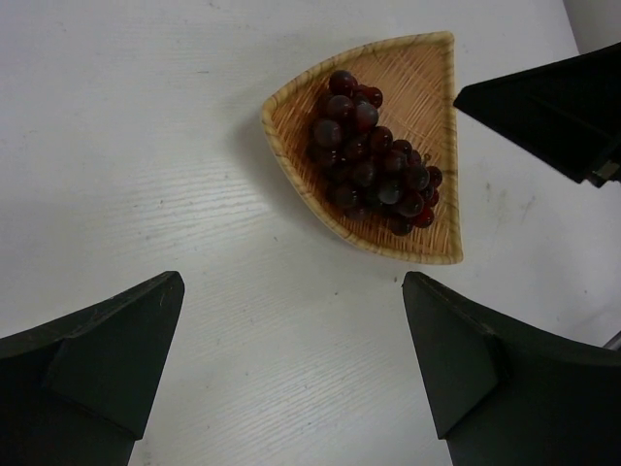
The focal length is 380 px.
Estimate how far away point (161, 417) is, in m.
0.253
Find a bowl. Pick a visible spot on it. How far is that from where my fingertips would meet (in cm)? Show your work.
Where the fingertips would meet: pixel (291, 280), depth ≈ 14.9 cm
Bowl: pixel (410, 67), depth ≈ 37.1 cm
Forward = object depth - fingertip depth = 37.1 - 14.9 = 22.2 cm
Right of the fingertips ≈ 11.1 cm
Down from the fingertips ≈ -18.5 cm
Distance = √(forward² + right² + down²) = √(22.2² + 11.1² + (-18.5)²) = 31.0 cm
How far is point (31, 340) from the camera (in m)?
0.080
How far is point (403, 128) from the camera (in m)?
0.387
